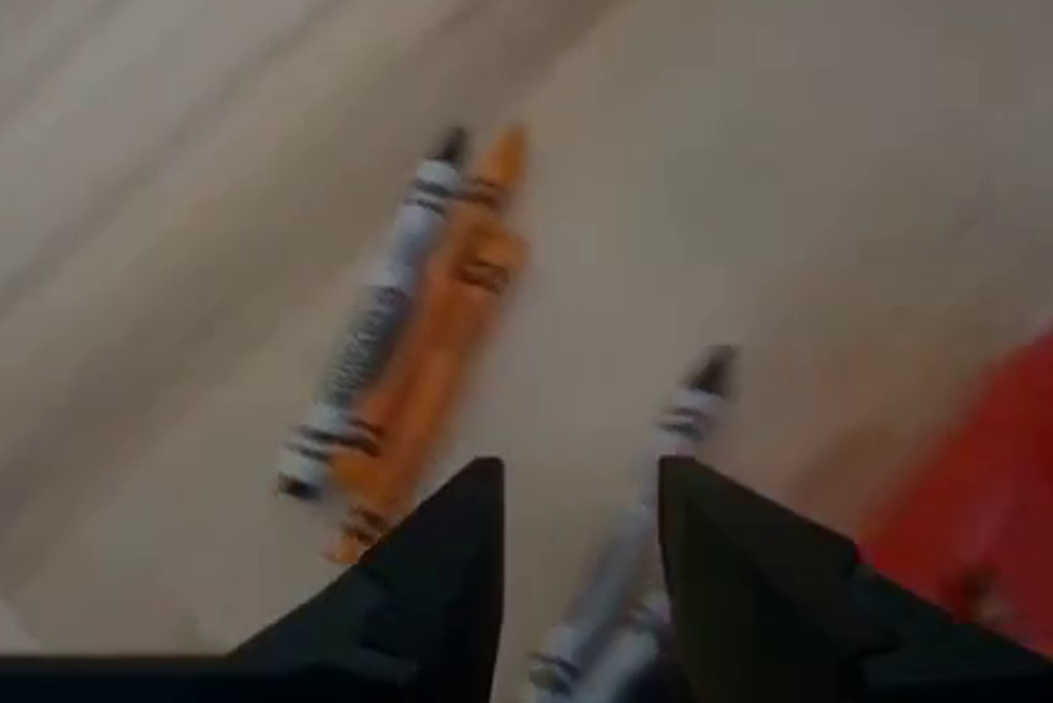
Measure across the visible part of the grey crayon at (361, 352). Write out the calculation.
Physical size ≈ 9.2 cm
Edge pixels: (293, 495), (465, 137)
Apparent size = sqrt((465 - 293)^2 + (495 - 137)^2) = 397 px
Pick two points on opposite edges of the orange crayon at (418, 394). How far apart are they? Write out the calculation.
Physical size ≈ 8.2 cm
Edge pixels: (340, 559), (500, 225)
Apparent size = sqrt((500 - 340)^2 + (559 - 225)^2) = 370 px
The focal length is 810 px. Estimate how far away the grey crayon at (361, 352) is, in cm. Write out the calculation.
Depth = focal length * physical size / apparent size = 810 * 9.2 / 397 = 18.8 cm
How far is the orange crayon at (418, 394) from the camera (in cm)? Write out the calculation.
Depth = focal length * physical size / apparent size = 810 * 8.2 / 370 = 18.0 cm
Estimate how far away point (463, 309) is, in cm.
17.9
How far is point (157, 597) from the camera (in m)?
0.175
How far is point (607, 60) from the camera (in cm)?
19.7
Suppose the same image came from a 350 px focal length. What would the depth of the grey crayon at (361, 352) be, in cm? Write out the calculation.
Depth = focal length * physical size / apparent size = 350 * 9.2 / 397 = 8.1 cm
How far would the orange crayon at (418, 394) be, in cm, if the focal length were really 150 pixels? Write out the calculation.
Depth = focal length * physical size / apparent size = 150 * 8.2 / 370 = 3.3 cm
